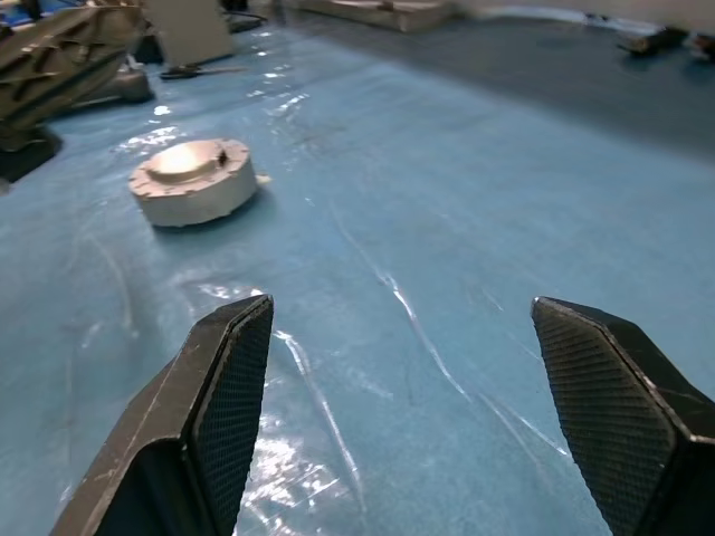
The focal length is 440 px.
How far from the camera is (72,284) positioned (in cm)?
29.9

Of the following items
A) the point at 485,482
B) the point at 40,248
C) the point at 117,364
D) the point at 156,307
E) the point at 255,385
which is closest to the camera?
the point at 255,385

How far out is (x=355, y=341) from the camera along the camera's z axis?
0.222m

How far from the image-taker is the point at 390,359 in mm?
210

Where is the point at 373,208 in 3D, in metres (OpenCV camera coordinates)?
(0.016, -0.045, 0.322)

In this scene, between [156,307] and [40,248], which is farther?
[40,248]

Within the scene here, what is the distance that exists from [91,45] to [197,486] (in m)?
0.187

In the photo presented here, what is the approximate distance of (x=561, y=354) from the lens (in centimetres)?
9.1

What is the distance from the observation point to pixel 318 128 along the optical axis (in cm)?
45.5

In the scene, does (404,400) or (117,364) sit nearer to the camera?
(404,400)

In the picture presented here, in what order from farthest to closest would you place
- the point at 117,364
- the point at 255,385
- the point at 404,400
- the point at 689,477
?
the point at 117,364 → the point at 404,400 → the point at 255,385 → the point at 689,477

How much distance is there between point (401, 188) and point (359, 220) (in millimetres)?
52

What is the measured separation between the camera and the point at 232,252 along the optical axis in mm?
299

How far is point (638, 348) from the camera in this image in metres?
0.072

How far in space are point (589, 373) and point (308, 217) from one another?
262 mm

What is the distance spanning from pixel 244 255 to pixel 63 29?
0.512 feet

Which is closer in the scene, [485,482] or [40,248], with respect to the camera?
[485,482]

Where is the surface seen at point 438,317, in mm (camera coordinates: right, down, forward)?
(45, 25, 227)

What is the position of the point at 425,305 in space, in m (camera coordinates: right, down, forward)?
(0.039, 0.019, 0.236)

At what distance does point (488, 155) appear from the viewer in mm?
366

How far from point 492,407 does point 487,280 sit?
0.268 feet

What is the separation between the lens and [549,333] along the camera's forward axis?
3.78 inches

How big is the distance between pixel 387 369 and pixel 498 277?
0.087 metres
